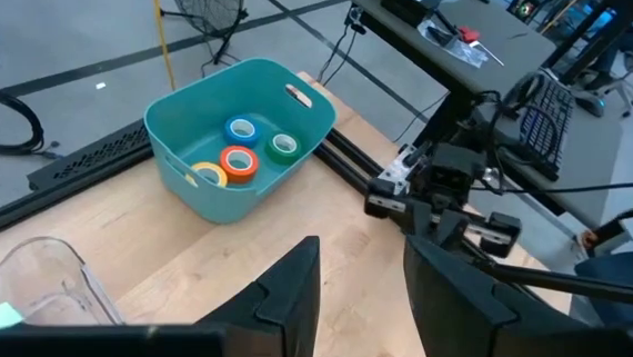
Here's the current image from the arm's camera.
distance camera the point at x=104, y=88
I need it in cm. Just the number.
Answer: 176.2
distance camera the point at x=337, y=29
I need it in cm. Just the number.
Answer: 289.8
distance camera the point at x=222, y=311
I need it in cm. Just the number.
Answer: 6.3
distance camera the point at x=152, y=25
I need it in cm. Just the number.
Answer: 218.4
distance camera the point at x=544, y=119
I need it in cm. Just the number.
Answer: 92.7
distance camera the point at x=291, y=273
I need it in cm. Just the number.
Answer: 7.8
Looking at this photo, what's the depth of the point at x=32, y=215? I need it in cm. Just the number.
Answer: 47.3
